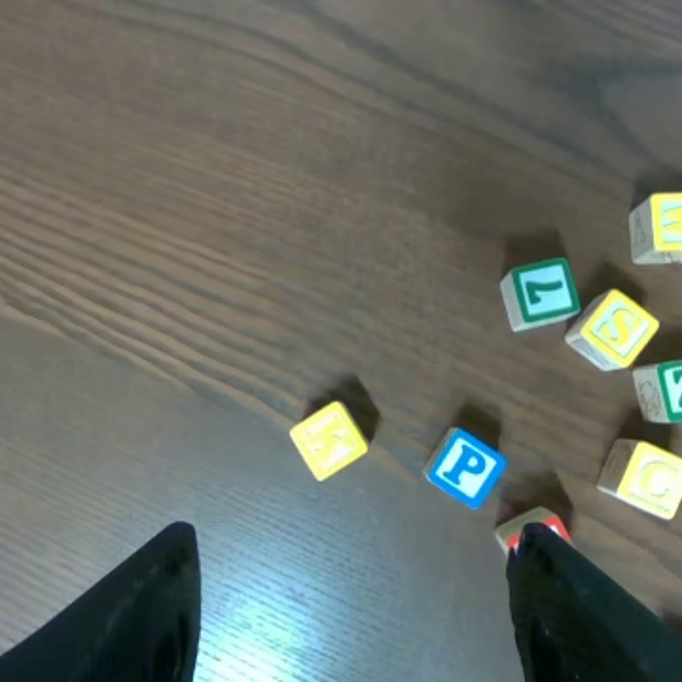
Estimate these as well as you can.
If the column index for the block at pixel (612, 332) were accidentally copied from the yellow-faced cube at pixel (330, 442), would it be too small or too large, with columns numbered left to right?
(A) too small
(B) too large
A
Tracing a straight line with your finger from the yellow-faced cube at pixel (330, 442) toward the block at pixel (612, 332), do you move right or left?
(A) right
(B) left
A
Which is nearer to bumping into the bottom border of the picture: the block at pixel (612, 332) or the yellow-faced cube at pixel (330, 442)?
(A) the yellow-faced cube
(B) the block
A
